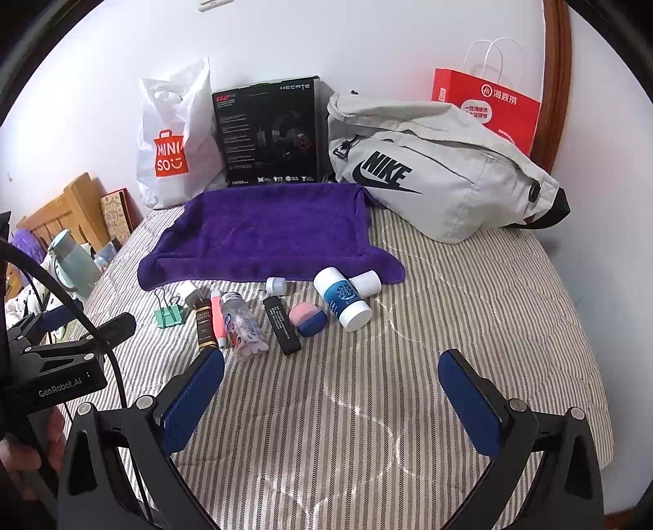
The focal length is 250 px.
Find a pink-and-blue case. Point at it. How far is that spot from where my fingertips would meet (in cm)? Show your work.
Where the fingertips would meet: pixel (334, 346), depth ≈ 12.9 cm
Pink-and-blue case: pixel (308, 318), depth ≈ 27.1 cm
Ahead = object depth − fingertip depth = 27.1 − 12.9 = 14.2 cm
Right of the fingertips ≈ -2.7 cm
Down from the fingertips ≈ 0.8 cm
Total distance = √(ahead² + right² + down²) = √(14.2² + (-2.7)² + 0.8²) = 14.5 cm
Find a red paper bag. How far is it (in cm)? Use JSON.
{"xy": [490, 106], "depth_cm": 33.0}
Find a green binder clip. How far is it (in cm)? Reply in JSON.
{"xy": [168, 315], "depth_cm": 28.2}
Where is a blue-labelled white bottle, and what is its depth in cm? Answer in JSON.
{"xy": [343, 300], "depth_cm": 26.9}
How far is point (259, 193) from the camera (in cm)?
45.0
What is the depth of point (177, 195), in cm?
46.3
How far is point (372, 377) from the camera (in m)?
0.240
